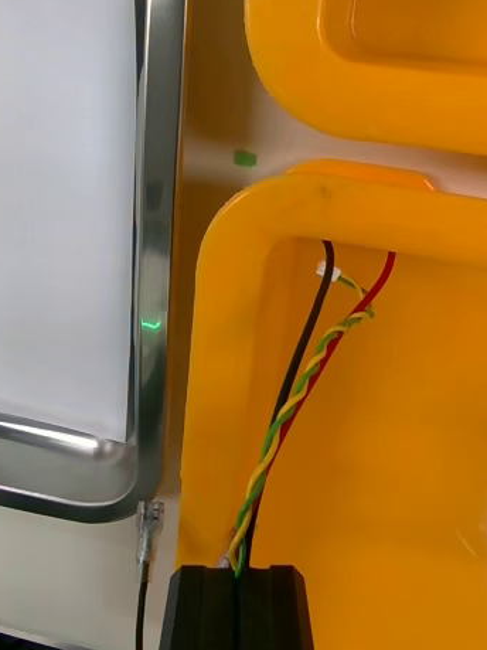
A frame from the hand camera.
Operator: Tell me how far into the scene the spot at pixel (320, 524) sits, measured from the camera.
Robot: 24.6 cm
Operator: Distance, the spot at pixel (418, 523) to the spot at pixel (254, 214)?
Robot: 16.9 cm
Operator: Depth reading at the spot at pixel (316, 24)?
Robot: 11.1 cm
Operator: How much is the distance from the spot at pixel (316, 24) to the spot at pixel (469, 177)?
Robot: 9.1 cm
